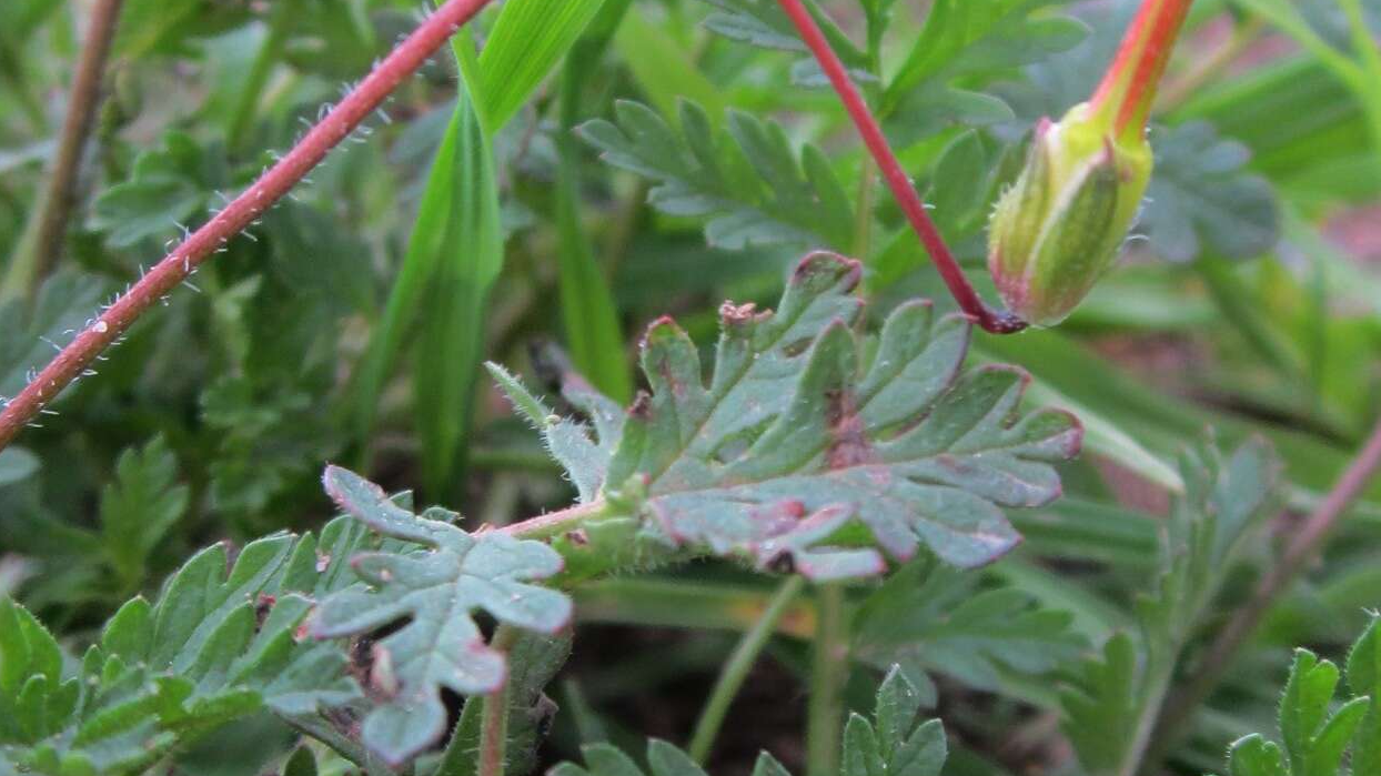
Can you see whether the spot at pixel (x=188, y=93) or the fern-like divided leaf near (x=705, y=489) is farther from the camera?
spot at pixel (x=188, y=93)
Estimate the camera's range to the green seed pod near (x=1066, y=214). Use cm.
8.2
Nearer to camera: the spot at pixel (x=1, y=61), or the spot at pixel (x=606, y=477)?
spot at pixel (x=606, y=477)
